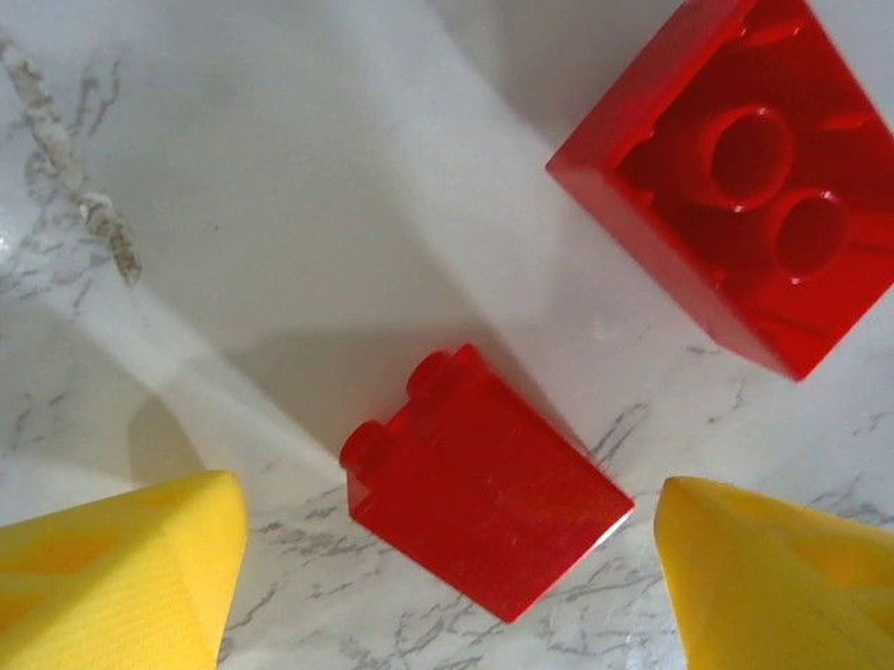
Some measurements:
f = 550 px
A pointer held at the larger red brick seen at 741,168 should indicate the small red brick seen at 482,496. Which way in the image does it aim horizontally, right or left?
Left.
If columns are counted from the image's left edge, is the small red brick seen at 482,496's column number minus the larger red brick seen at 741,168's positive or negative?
Negative.
